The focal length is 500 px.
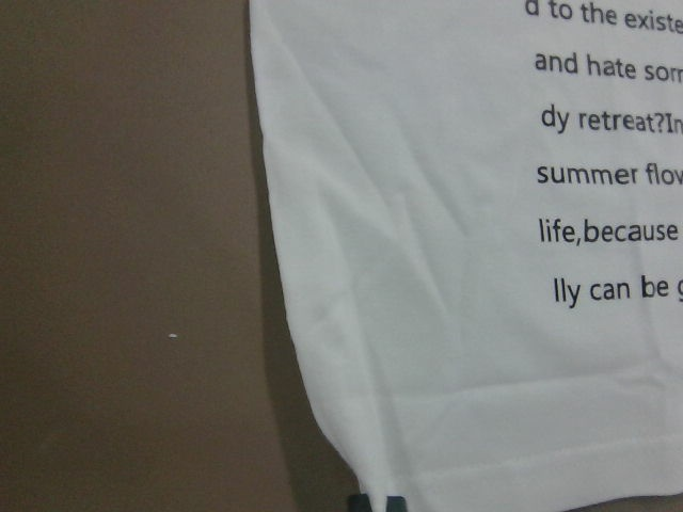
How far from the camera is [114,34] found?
0.154m

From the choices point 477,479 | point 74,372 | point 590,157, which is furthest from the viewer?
point 590,157

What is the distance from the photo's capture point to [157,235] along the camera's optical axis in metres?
0.152

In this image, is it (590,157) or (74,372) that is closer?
(74,372)

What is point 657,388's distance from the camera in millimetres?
191

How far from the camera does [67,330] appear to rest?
5.66 inches

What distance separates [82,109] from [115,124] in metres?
0.010

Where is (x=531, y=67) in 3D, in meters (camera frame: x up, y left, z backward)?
(0.074, -0.073, -0.191)

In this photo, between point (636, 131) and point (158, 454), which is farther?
point (636, 131)

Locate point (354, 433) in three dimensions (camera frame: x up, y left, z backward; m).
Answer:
(-0.055, -0.004, -0.155)

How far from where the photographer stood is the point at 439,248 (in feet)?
0.572

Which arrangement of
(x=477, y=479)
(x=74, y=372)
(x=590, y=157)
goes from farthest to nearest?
(x=590, y=157) > (x=477, y=479) > (x=74, y=372)

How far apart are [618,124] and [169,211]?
0.576ft

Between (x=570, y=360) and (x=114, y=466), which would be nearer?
(x=114, y=466)

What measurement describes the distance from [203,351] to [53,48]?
10.2 cm

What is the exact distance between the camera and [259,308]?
158 mm

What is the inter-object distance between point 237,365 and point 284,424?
2.4cm

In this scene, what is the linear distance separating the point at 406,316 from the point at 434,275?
0.058 ft

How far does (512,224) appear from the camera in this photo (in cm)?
18.3

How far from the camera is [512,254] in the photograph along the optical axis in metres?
0.182

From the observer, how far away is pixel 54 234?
0.145 meters

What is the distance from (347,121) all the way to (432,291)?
2.59 inches

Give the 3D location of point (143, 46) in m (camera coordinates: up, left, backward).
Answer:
(0.067, 0.062, -0.156)
